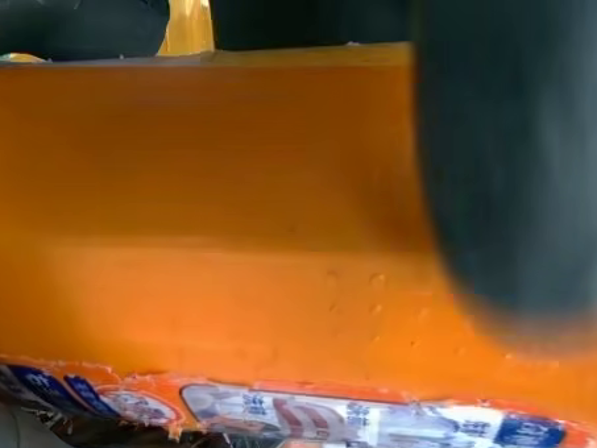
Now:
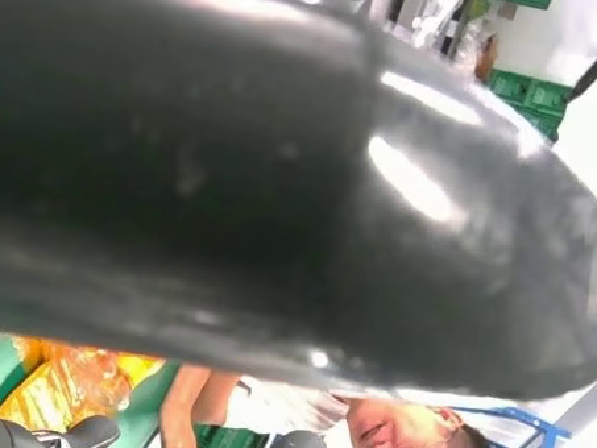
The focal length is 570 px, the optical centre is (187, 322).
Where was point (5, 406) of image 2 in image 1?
out of view
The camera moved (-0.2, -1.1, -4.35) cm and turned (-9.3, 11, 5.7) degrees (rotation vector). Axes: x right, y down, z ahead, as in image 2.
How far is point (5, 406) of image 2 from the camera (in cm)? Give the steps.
In image 1: out of view, so can't triangulate
Depth by eye ≈ 49.9 cm
